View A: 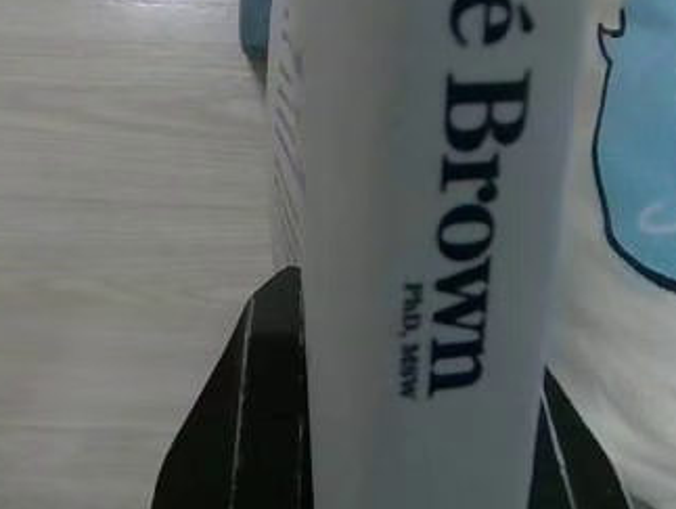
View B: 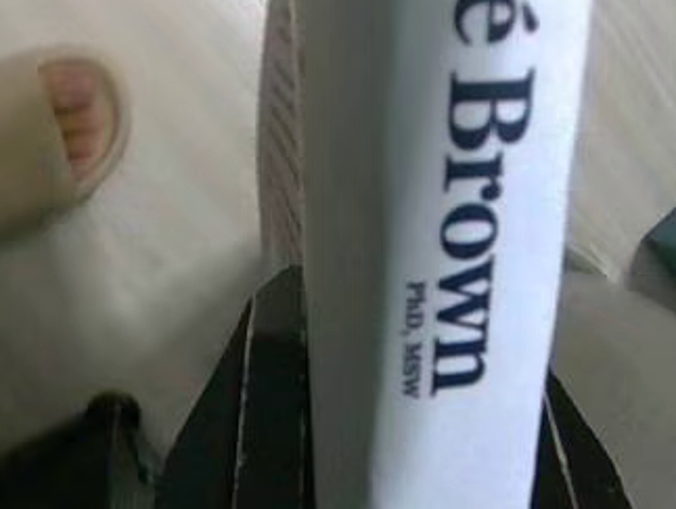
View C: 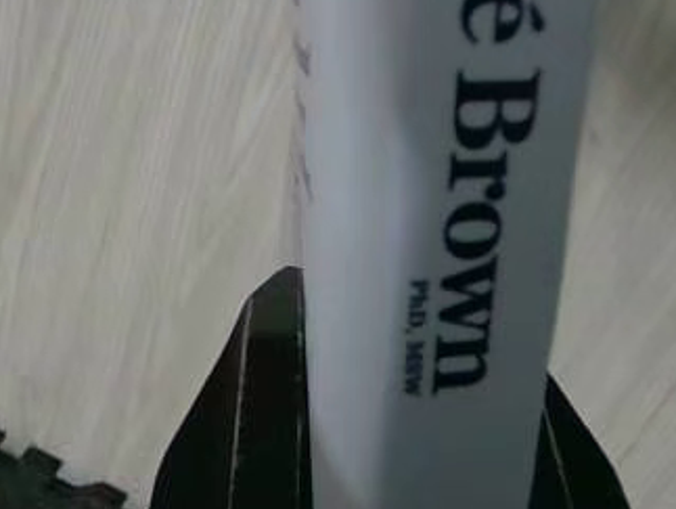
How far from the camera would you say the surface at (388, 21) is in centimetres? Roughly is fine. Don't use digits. Five centimetres
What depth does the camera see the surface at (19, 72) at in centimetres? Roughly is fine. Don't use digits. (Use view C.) Fifty-three centimetres
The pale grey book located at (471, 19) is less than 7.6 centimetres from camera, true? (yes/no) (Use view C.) Yes
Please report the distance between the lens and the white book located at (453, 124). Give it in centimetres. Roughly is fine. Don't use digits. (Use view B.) Five centimetres
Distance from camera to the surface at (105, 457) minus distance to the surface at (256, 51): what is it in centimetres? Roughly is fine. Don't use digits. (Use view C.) Eighteen centimetres
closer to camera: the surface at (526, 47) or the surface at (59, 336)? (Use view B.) The surface at (526, 47)
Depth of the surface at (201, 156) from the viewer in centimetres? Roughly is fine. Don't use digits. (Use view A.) Sixty-three centimetres
